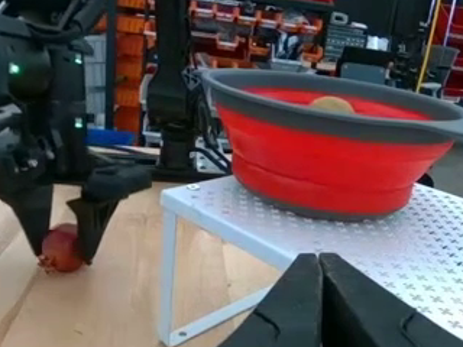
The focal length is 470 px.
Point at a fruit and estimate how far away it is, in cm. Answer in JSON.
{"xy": [60, 259], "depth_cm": 45.6}
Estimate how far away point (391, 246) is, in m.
0.301
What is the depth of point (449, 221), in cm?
35.5
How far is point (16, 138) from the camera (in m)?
0.399
